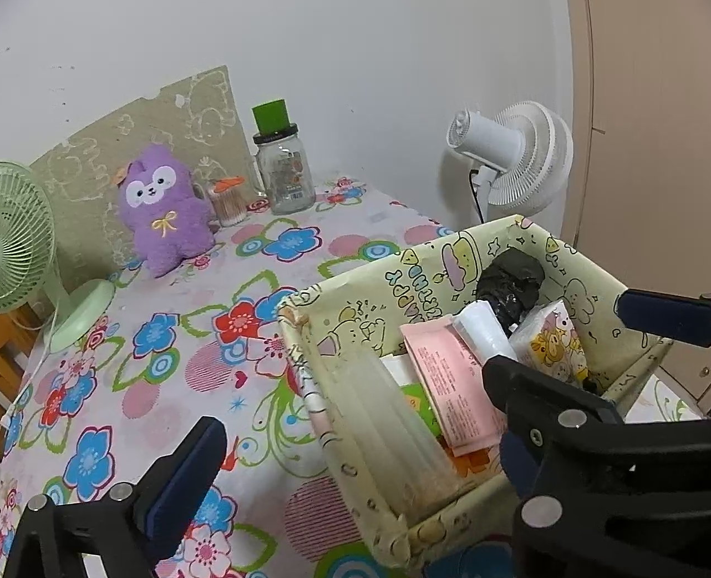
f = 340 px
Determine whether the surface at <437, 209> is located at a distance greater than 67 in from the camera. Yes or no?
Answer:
no
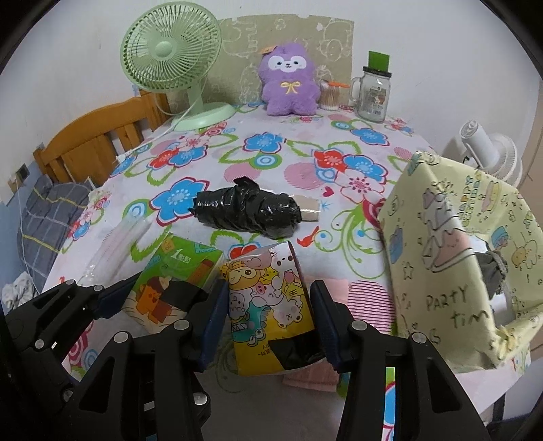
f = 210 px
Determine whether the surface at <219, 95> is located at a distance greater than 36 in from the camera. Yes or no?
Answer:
no
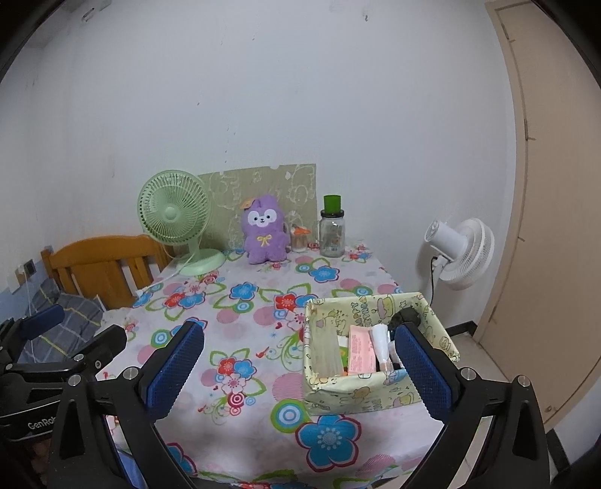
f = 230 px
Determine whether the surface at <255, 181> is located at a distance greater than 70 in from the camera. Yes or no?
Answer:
no
